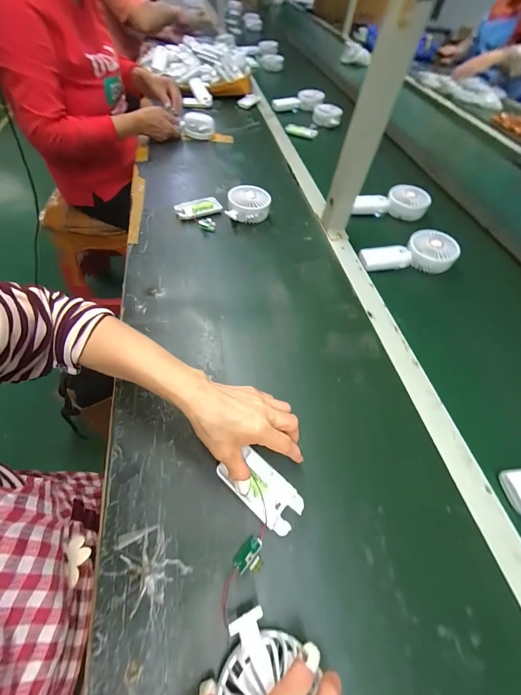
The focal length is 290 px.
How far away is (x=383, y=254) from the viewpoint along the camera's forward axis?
575 mm

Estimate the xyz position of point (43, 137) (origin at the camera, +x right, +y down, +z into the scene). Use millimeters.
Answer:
(-472, -457, 582)

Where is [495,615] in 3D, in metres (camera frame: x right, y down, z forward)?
(0.222, 0.252, 0.304)

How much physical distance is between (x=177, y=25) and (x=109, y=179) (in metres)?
0.76

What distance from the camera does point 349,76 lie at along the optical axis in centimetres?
131.4

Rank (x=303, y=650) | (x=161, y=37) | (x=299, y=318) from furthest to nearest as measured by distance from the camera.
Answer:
(x=161, y=37) > (x=299, y=318) > (x=303, y=650)

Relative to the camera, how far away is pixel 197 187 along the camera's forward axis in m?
0.65

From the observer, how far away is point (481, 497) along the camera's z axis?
359 millimetres

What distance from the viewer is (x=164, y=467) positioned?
34.1 cm

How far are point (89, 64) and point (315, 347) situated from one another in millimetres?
776

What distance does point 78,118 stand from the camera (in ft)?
1.90

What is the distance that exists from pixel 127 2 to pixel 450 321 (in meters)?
1.52

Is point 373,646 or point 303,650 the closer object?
point 303,650

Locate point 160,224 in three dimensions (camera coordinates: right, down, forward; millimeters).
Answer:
(-209, -258, 579)

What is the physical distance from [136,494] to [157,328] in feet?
0.74

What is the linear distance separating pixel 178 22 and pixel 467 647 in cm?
164.7

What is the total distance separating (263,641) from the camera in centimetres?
25.3

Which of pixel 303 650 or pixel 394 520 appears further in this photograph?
pixel 394 520

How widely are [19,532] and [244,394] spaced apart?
8.05 inches

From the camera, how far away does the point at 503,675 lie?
0.924ft

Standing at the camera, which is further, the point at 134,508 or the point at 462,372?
the point at 462,372

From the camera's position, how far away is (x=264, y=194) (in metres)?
0.60

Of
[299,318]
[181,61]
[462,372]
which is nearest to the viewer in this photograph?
[299,318]
